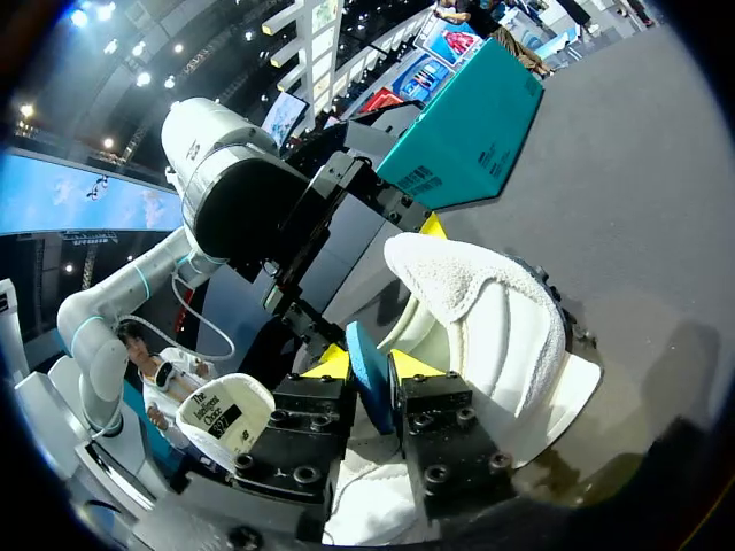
The spot at <423, 63> sits 213.6 inches from the camera.
The spot at <449, 281> sits 3.3 inches from the camera.
The spot at <371, 260> sits 28.6 inches from the camera.
